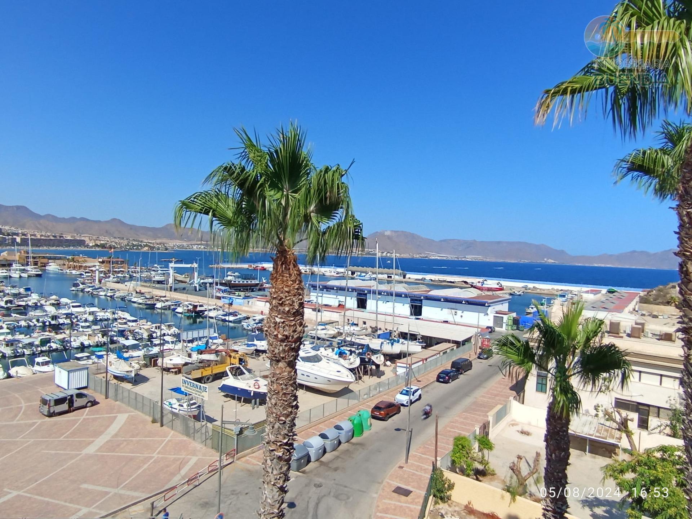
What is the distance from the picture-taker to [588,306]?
3325 cm

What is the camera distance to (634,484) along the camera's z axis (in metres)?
10.4

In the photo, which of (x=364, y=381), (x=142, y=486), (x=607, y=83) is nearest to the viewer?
(x=607, y=83)

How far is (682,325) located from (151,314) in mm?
74284

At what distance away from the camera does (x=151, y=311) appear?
70875 mm

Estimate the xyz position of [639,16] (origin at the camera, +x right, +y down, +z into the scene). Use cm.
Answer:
(271, -225, 380)

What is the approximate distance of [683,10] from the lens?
3715 millimetres

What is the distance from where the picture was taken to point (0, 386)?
85.4 ft

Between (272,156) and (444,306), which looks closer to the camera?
(272,156)

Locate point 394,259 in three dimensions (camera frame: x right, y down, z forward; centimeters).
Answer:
(587, -2, 4938)

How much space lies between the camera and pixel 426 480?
14867mm

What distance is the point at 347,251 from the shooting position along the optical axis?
629cm

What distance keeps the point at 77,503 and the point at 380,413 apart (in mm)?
12946

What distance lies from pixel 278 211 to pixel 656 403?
66.2 ft

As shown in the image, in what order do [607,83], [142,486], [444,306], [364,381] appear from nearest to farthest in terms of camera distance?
[607,83] → [142,486] → [364,381] → [444,306]

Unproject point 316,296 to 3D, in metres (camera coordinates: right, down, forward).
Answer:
(-3.61, 4.60, 51.09)

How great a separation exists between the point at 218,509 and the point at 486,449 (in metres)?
10.4

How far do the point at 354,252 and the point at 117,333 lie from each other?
49153 millimetres

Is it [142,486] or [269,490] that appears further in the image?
[142,486]

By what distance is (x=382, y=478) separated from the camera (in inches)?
587

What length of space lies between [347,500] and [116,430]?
12.1 m

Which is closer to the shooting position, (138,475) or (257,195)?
(257,195)

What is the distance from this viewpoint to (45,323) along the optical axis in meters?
53.2
